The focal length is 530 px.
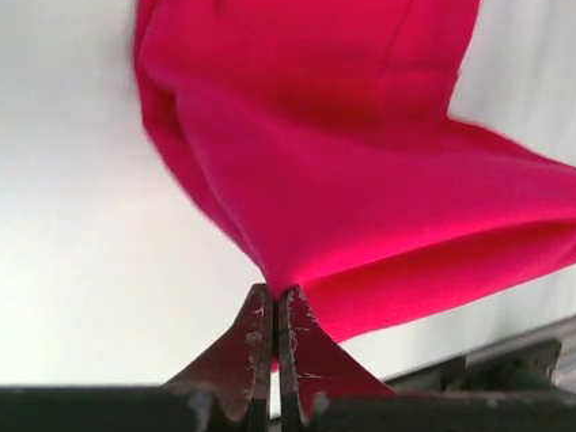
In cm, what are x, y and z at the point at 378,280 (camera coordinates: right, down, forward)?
(3.3, 2.3, 19.1)

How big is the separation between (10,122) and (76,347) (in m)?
0.123

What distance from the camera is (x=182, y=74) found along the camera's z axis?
0.834 ft

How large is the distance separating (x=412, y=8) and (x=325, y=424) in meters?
0.330

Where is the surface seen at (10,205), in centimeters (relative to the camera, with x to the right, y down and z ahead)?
(-13.0, -0.5, 24.5)

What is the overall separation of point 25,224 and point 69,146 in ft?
0.143

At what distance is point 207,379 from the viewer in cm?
8.1

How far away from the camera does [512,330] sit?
54.2 centimetres

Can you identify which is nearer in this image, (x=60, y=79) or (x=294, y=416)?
(x=294, y=416)

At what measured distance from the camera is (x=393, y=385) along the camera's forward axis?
1.490 feet

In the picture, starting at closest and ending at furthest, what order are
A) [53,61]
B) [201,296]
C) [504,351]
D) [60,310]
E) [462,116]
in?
[53,61] → [60,310] → [201,296] → [462,116] → [504,351]

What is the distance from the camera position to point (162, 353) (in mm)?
316

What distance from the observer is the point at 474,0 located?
34.8 cm

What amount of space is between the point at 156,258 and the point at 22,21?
133mm

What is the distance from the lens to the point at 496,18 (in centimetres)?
38.4

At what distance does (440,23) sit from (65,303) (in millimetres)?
280

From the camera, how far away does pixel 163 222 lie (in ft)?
0.953

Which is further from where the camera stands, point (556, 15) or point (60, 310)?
point (556, 15)

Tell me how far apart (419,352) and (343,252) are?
0.331 m

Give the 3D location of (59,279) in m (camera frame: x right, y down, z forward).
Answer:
(-0.117, 0.032, 0.268)

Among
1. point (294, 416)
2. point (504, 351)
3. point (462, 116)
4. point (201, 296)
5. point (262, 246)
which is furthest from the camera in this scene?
point (504, 351)

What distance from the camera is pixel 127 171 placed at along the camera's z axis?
0.889 feet

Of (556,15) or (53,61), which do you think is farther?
(556,15)
